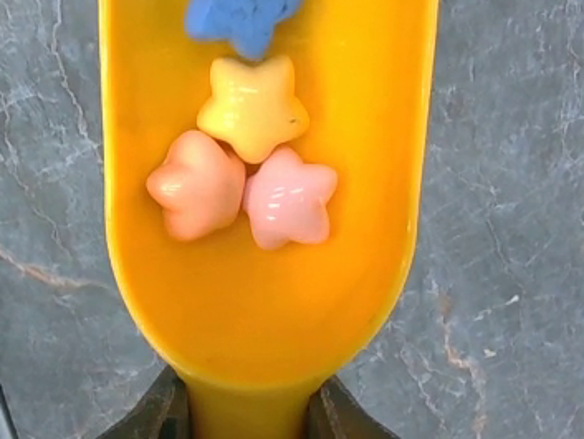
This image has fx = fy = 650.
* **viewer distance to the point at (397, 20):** 12.0 cm.
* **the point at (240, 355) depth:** 12.0 cm.
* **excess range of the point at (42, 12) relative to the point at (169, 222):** 14.0 cm.
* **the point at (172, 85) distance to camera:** 12.7 cm.
